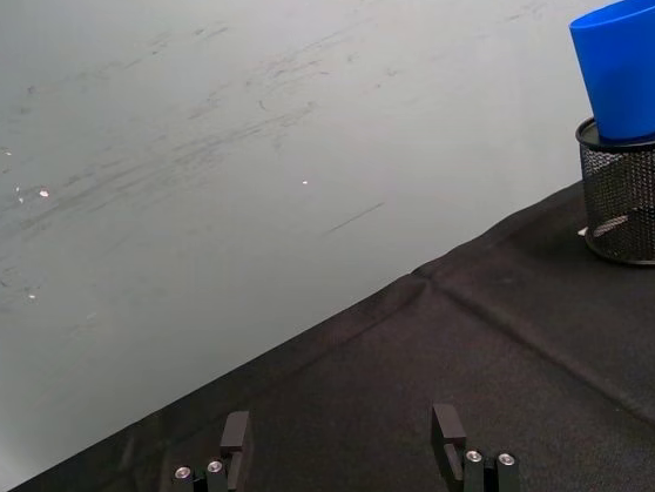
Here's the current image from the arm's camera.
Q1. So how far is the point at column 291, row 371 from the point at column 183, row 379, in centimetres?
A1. 41.8

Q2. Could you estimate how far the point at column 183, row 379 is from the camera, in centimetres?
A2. 73.9

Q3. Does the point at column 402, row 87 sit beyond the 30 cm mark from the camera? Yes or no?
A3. yes

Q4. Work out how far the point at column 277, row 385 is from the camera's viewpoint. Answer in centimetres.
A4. 37.9

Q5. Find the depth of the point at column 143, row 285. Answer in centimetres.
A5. 66.7

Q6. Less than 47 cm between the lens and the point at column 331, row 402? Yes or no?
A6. yes

